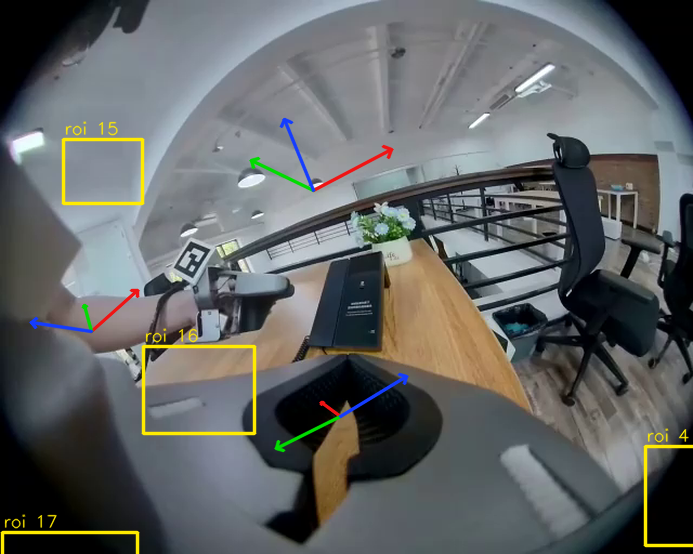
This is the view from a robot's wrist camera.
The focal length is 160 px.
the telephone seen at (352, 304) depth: 0.27 meters
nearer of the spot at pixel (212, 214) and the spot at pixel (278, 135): the spot at pixel (278, 135)
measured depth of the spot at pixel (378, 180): 5.13 meters
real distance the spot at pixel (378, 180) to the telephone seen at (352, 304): 5.95 meters
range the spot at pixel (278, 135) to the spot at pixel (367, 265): 4.54 meters
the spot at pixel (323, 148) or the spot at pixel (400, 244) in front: the spot at pixel (400, 244)
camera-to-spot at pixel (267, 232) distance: 6.02 meters
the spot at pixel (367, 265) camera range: 0.31 meters
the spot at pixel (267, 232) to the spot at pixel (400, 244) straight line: 6.73 meters
